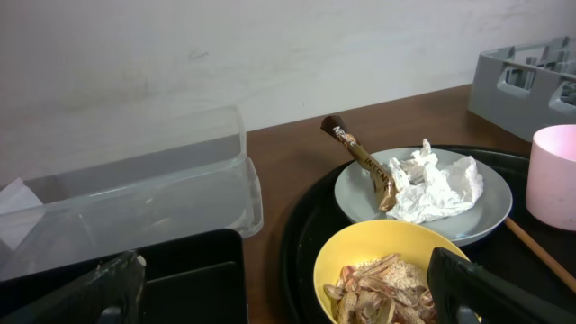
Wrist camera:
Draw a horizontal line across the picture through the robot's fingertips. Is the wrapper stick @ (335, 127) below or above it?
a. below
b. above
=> b
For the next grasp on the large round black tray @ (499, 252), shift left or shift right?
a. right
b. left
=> a
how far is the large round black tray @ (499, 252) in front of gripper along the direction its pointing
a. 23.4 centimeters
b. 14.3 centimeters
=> b
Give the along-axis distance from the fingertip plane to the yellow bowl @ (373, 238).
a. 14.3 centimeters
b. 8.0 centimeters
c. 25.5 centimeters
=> a
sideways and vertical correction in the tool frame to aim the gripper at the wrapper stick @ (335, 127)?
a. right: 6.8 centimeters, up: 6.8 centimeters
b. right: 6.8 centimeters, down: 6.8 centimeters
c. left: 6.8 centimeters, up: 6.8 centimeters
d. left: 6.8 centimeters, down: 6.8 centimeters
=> b
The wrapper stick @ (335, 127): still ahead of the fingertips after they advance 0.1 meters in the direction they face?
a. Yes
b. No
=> a
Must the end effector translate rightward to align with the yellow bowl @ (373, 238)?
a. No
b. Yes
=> b
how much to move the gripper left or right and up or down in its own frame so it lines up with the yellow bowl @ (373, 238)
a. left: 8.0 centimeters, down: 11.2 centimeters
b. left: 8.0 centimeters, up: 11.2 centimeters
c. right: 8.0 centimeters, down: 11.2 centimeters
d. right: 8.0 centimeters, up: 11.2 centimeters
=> c
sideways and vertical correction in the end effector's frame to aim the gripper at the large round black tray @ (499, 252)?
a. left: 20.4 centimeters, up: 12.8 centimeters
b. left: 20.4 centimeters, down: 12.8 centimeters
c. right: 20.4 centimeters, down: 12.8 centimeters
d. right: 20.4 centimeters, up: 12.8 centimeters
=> c
